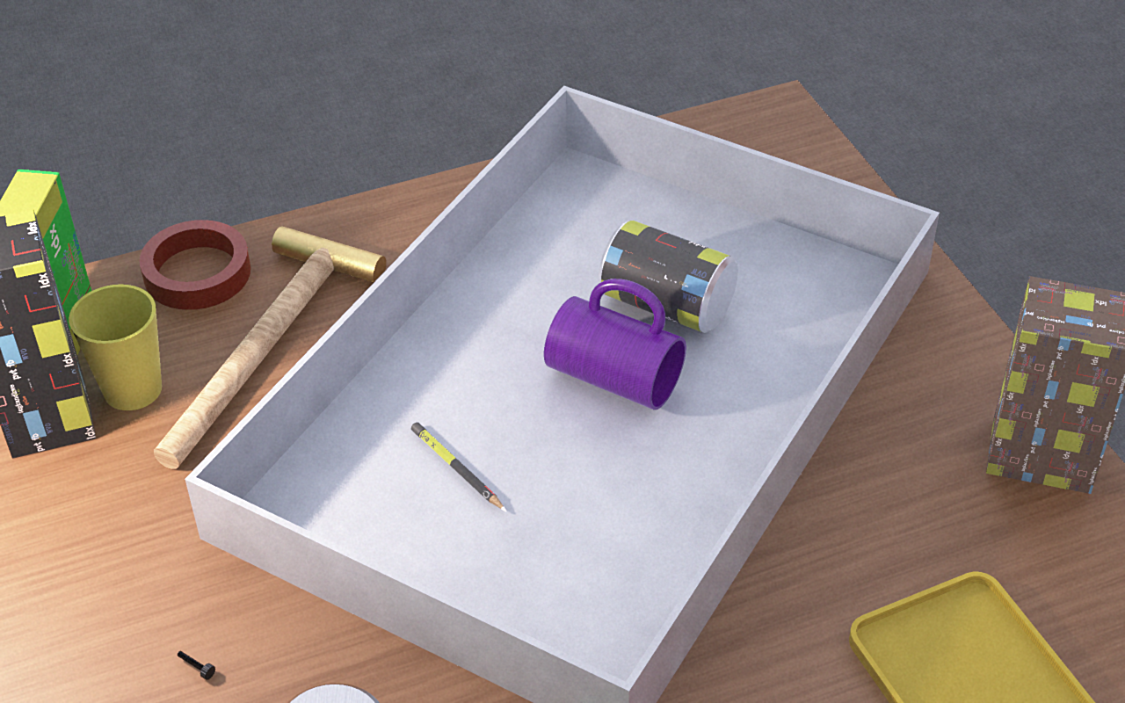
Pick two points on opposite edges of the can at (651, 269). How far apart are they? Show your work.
Real size ≈ 12.3 cm
Endpoints: (603, 251), (730, 299)
Size in pixels = √((730 − 603)² + (299 − 251)²) = 136 px
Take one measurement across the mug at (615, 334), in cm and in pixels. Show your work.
Real size ≈ 12.1 cm
Endpoints: (558, 311), (683, 362)
Size in pixels = √((683 − 558)² + (362 − 311)²) = 135 px
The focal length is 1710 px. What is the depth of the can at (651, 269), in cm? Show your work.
Distance from the camera = focal length × real size ÷ size in pixels = 1710 × 12.3 ÷ 136 = 154.7 cm
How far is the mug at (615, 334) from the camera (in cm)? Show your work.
Distance from the camera = focal length × real size ÷ size in pixels = 1710 × 12.1 ÷ 135 = 153.3 cm
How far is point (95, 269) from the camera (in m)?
1.642
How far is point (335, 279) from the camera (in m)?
1.629
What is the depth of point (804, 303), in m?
1.595
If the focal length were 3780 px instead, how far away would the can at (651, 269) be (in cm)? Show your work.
Distance from the camera = focal length × real size ÷ size in pixels = 3780 × 12.3 ÷ 136 = 341.9 cm
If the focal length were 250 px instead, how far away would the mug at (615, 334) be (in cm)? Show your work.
Distance from the camera = focal length × real size ÷ size in pixels = 250 × 12.1 ÷ 135 = 22.4 cm
